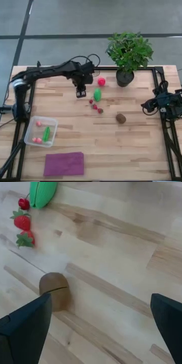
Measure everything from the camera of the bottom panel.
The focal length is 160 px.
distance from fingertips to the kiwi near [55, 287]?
about 16 centimeters
